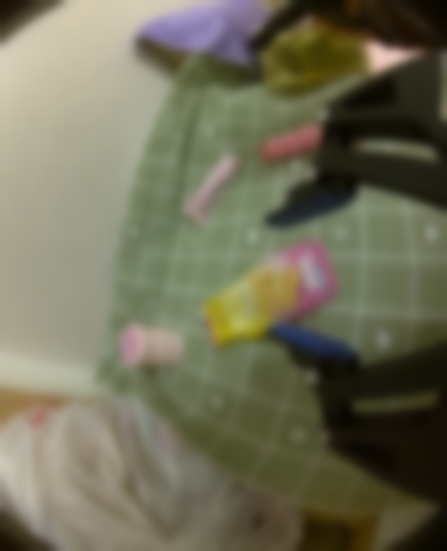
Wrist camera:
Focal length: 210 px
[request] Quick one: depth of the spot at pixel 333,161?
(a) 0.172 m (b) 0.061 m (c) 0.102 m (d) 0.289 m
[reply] b
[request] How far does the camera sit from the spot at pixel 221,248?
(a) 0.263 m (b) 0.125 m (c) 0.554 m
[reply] a
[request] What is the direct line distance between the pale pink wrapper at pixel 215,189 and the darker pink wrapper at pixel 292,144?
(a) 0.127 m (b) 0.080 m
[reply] a
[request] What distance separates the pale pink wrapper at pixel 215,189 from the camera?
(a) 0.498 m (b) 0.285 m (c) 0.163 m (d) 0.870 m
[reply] b
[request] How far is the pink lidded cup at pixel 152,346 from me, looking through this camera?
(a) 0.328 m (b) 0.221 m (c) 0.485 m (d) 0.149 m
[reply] b
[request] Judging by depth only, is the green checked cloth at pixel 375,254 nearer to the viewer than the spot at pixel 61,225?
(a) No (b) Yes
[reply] b
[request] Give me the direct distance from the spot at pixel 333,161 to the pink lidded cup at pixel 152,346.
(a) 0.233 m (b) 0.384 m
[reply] a
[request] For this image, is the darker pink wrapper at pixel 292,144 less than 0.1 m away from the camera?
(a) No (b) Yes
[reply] a
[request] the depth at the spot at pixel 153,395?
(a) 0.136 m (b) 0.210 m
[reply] b
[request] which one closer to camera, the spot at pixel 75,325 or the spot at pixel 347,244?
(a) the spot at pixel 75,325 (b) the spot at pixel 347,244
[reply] b
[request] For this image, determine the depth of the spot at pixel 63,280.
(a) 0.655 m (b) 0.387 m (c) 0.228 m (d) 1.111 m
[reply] c
